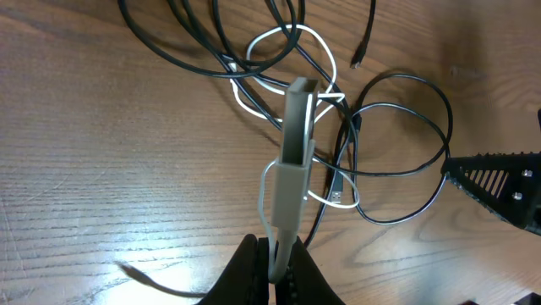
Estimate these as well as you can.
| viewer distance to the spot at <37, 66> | 185 millimeters. |
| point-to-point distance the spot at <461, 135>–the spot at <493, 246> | 289 millimeters. |
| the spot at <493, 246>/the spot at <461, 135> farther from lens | The spot at <493, 246>. |
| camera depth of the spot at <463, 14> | 408 millimeters. |
